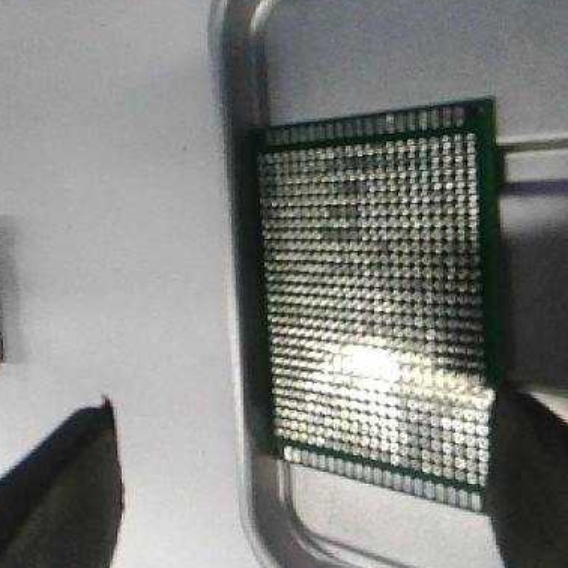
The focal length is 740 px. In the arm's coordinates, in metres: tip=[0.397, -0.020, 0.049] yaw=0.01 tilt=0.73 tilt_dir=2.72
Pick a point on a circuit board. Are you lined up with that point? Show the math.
Circuit board: at (380, 226)
Spot straight below the gripper: (435, 398)
Gap right in the image ~ -0.012 m
Gap up in the image ~ 0.034 m
Image right, in the arm's axes = (cos(yaw), sin(yaw)) = (cos(0.01), sin(0.01)) = (1.000, 0.010)
Image up, in the arm's axes = (-sin(yaw), cos(yaw)) = (-0.010, 1.000)
Move = gap right * image right + gap up * image up = -0.012 * (1.000, 0.010) + 0.034 * (-0.010, 1.000) = (-0.012, 0.034) m
New position = tip + move = (0.397, -0.020) + (-0.012, 0.034) = (0.385, 0.014) m
Distance to move = sqrt((-0.012)**2 + 0.034**2) = 0.036 m
Lined up (within 0.02 m)? 0.036 >= 0.02, so no
